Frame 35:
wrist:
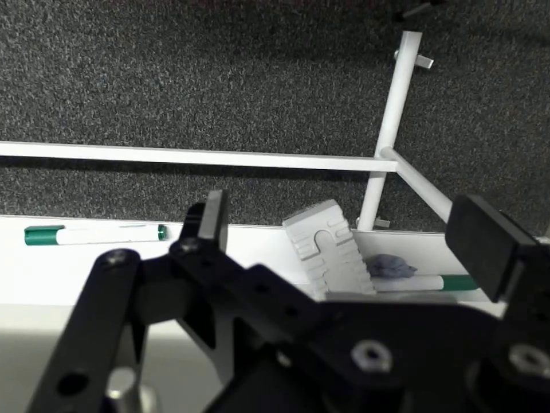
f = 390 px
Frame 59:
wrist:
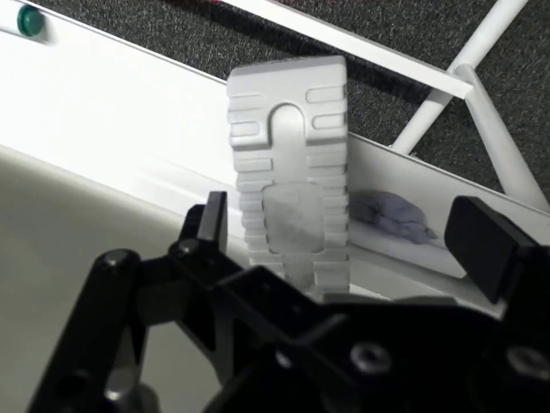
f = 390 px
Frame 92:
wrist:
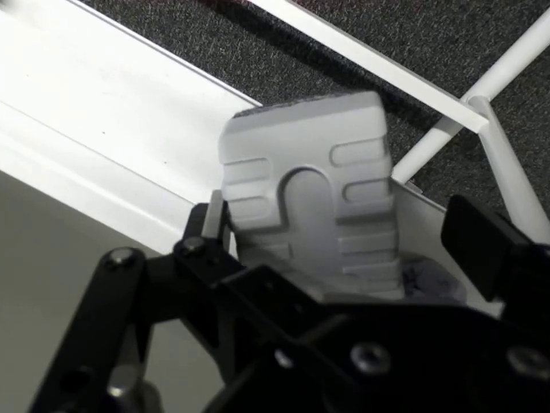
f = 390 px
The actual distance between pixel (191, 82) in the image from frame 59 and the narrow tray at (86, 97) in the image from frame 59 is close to 7.0 cm.
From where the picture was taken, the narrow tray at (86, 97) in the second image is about 24.6 cm away.
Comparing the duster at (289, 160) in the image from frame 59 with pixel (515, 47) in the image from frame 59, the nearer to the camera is the duster at (289, 160) in the image from frame 59.
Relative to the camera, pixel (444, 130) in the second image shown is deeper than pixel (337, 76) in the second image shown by 75.9 cm.
